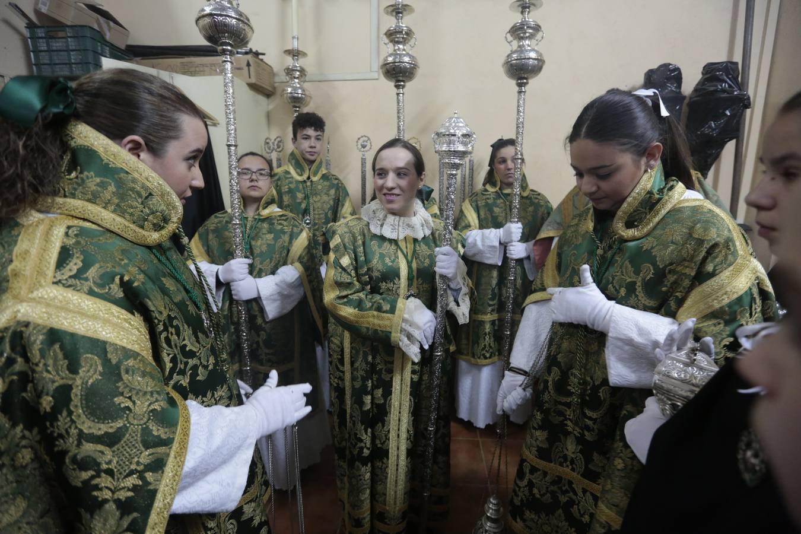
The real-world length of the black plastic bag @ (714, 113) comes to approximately 0.54 metres.
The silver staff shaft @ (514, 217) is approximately 0.03 metres in width.
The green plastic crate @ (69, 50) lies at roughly 2.17 metres from the camera.
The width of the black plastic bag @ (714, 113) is 0.26 metres.
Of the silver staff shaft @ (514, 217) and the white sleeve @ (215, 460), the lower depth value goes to the white sleeve.
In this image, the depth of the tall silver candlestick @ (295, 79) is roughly 2.35 metres.
